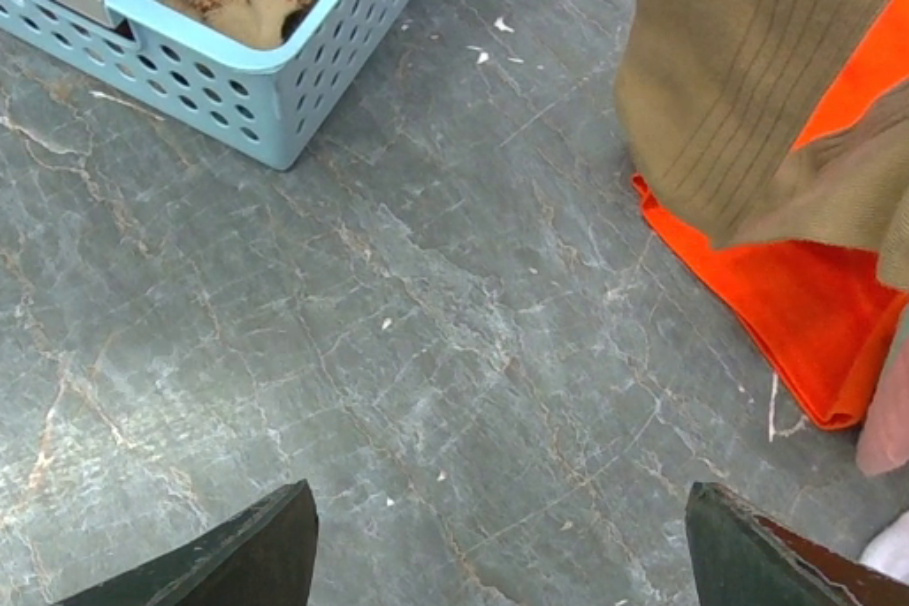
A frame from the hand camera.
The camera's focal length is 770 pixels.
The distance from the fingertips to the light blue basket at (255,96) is 223 millimeters.
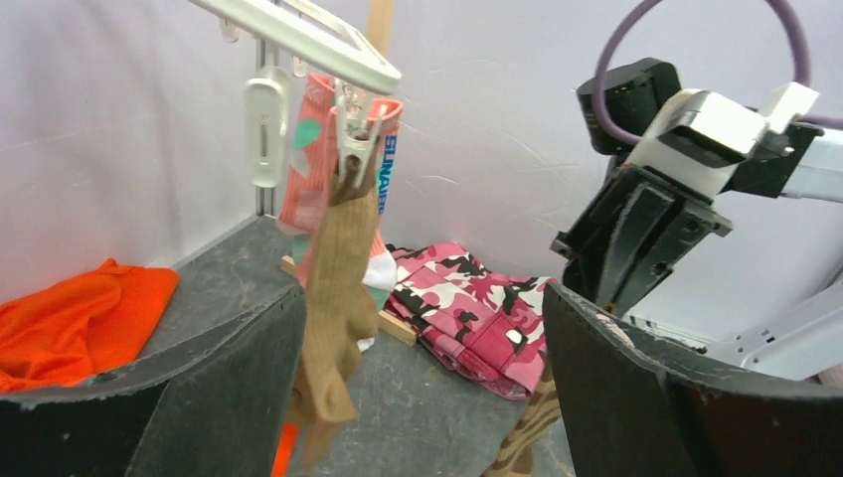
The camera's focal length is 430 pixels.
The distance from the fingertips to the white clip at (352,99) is 135 millimeters.
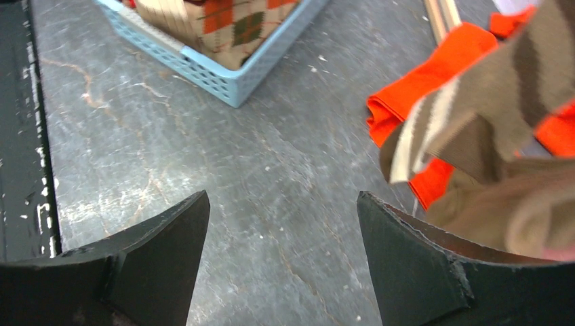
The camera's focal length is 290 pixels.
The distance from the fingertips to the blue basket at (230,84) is 198 millimeters.
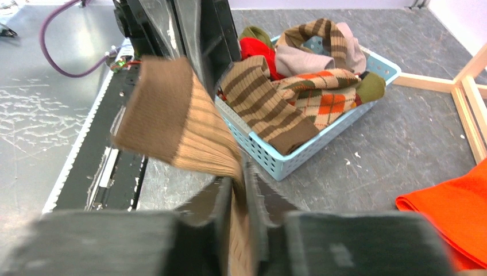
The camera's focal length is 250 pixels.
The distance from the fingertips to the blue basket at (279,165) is 193 millimeters.
